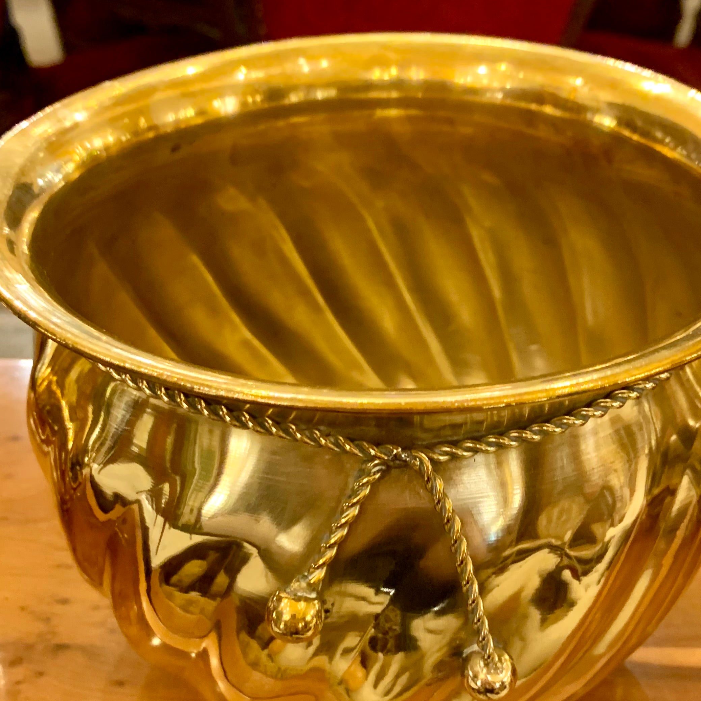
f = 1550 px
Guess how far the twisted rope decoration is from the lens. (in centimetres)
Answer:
51.2 centimetres.
